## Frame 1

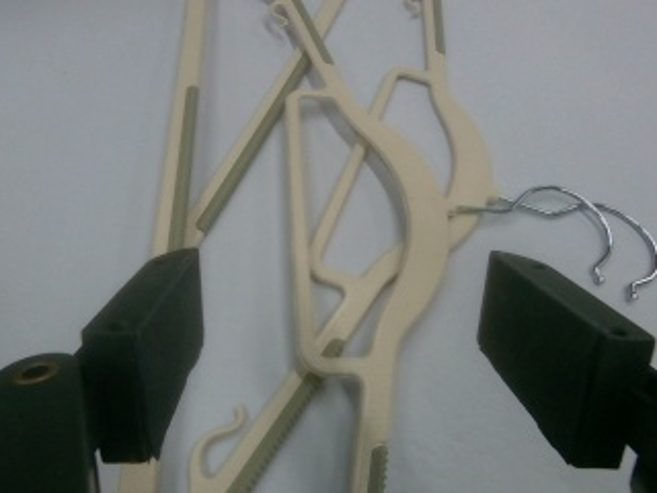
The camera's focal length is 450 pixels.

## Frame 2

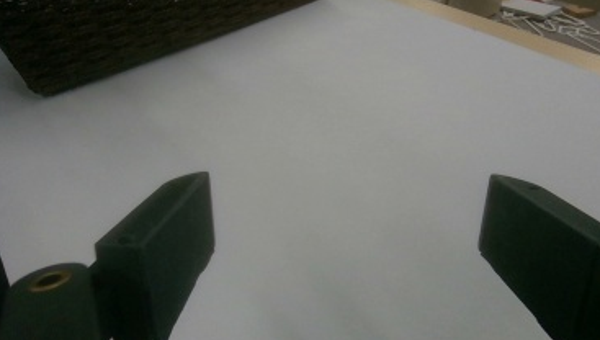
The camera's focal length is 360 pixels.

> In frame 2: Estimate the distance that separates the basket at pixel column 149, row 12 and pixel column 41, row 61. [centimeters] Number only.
10.6
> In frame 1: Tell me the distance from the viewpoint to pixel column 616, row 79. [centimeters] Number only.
29.4
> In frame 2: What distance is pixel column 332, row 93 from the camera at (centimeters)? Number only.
33.3
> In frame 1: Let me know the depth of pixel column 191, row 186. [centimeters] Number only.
21.0
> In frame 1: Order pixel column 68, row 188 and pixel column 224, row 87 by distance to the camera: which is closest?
pixel column 68, row 188
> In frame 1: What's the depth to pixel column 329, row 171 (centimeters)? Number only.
22.5
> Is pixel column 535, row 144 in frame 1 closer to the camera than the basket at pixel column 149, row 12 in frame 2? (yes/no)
Yes
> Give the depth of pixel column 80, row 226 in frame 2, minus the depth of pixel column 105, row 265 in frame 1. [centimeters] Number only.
5.2
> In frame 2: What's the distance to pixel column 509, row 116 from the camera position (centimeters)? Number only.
30.3
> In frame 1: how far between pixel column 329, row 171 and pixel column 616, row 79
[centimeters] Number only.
20.7
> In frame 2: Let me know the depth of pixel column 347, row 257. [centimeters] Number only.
21.2
